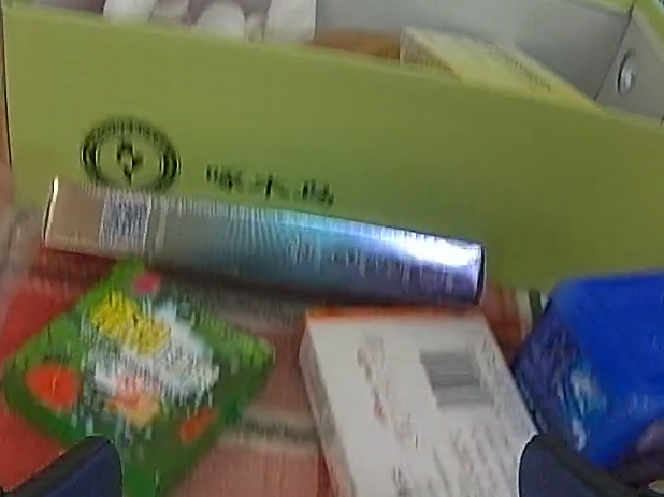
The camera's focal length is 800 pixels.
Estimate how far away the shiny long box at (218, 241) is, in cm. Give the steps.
Physical size ≈ 14.5 cm
Endpoints: (42, 214), (483, 283)
Apparent size = √((483 - 42)² + (283 - 214)²) = 446 px
Depth = focal length · physical size / apparent size = 800 · 14.5 / 446 = 26.0 cm
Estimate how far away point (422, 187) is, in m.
0.273
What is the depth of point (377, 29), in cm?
39.0
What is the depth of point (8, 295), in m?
0.258
